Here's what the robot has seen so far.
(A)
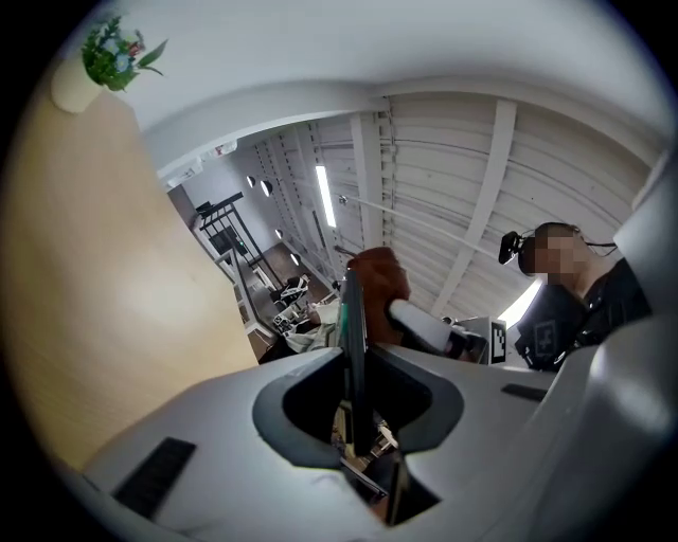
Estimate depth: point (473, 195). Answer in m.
1.47 m

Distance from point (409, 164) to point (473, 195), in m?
0.89 m

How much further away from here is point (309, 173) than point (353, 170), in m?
0.77 m

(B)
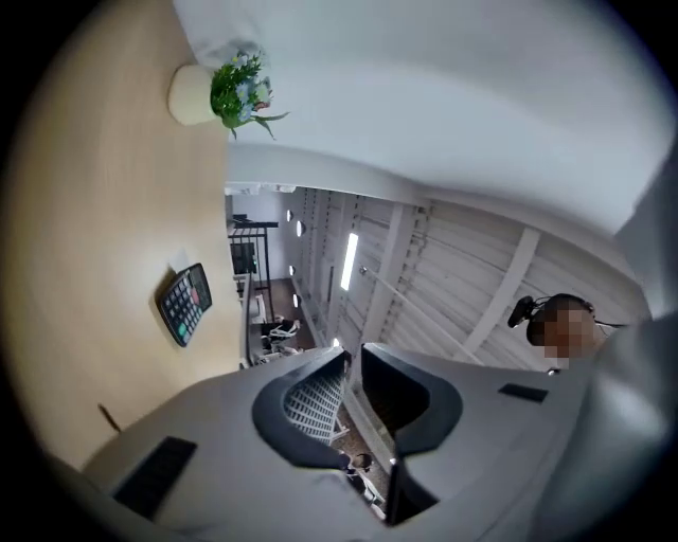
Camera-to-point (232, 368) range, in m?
0.50 m

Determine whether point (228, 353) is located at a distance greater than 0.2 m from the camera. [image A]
yes

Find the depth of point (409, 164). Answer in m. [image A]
1.83 m

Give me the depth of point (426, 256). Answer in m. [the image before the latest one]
2.67 m

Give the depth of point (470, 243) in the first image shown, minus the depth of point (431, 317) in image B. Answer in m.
-0.63 m

